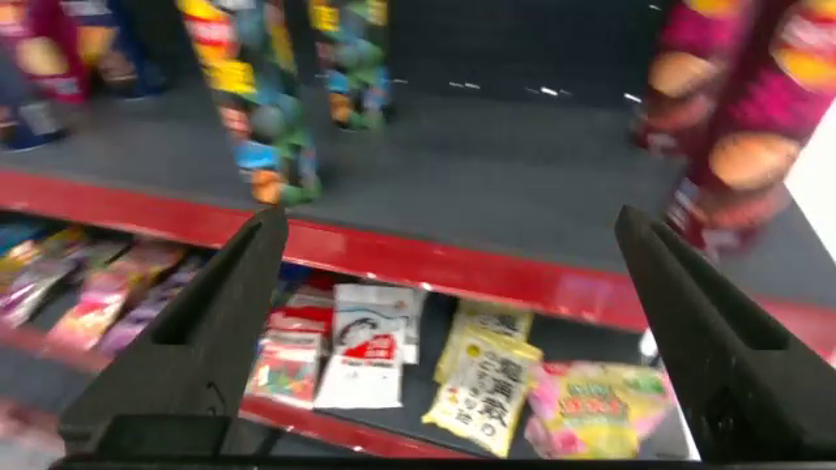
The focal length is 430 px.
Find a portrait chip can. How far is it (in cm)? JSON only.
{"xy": [237, 28], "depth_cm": 27.7}
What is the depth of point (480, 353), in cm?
73.4
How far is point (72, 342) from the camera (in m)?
0.813
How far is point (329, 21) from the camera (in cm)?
44.2
